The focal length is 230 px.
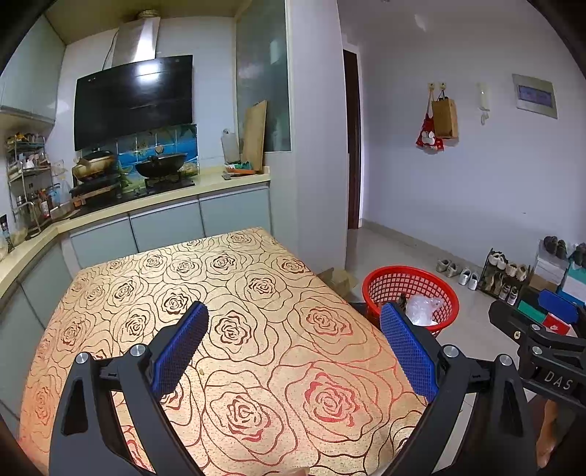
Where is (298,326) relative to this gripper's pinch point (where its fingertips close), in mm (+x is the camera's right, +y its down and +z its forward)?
(9, 91, 197)

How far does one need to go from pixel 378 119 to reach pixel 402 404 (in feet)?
7.72

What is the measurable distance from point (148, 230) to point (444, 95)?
7.426 feet

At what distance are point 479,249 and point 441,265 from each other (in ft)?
1.25

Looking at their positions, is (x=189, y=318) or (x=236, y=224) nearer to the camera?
(x=189, y=318)

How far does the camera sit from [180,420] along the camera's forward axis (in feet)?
0.57

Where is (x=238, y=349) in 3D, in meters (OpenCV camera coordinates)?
(-0.077, 0.149, 0.287)

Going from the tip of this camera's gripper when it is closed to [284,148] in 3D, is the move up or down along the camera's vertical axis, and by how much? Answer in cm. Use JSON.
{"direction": "up", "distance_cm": 47.1}

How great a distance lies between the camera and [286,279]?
0.45 metres

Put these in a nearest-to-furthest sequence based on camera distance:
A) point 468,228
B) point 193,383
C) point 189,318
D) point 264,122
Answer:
point 189,318 < point 193,383 < point 264,122 < point 468,228

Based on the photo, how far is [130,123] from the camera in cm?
98.3

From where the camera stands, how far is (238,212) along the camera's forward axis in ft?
3.73

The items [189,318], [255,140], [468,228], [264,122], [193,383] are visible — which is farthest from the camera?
[468,228]

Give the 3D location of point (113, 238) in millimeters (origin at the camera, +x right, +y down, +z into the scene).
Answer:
(-847, -21, 818)

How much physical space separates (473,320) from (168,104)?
236.5cm

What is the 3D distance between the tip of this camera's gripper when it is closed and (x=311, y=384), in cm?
16.9

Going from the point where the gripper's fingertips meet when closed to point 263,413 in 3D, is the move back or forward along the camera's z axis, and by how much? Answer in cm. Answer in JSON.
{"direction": "forward", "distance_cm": 6.6}

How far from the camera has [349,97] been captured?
191.4 cm

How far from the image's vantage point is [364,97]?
1.94 metres

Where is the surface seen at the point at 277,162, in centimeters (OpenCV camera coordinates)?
(-7.5, -39.5, 104.6)

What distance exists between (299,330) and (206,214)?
891 mm

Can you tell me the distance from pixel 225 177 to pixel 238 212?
212 mm

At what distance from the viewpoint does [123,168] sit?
113.7 centimetres

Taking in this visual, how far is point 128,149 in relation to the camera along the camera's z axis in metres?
1.11

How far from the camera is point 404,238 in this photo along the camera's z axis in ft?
6.79

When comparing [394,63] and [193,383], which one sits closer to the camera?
[193,383]

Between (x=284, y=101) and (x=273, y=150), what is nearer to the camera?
(x=284, y=101)
